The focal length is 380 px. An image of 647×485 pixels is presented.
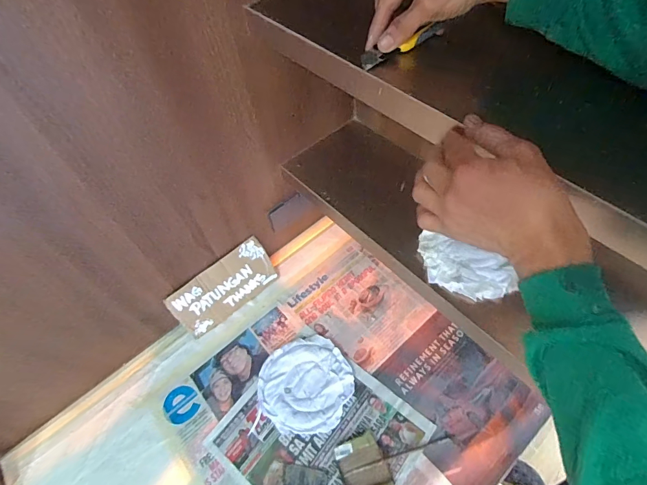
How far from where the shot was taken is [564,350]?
26.0cm

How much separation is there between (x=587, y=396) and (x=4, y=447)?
3.070 feet

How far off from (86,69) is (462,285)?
22.34 inches

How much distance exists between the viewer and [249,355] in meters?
0.801

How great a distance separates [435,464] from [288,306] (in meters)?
0.413

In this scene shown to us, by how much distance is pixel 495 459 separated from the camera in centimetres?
69.1

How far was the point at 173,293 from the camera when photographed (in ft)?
2.520

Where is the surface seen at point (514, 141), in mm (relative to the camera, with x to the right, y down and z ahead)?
(150, -79, 299)

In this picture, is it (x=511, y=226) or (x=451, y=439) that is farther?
(x=451, y=439)

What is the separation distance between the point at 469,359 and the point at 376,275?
0.856 feet

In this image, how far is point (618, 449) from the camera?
23.8 cm

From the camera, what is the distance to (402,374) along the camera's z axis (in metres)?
0.772

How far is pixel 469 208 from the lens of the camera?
11.52 inches

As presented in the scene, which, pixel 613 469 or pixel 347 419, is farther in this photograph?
pixel 347 419

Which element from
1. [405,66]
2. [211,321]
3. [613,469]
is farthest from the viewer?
[211,321]

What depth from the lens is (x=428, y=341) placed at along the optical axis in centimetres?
80.5

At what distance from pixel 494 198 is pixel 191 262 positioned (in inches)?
24.11

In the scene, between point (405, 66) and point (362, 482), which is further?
point (362, 482)

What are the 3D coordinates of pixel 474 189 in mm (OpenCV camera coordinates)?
(113, -39, 285)

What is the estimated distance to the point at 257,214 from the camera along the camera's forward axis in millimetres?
820

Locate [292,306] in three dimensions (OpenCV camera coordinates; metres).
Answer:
(-0.070, 0.144, 0.855)

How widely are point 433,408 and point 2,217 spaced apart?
0.747m

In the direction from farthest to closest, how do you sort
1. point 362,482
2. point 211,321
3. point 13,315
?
point 211,321
point 362,482
point 13,315
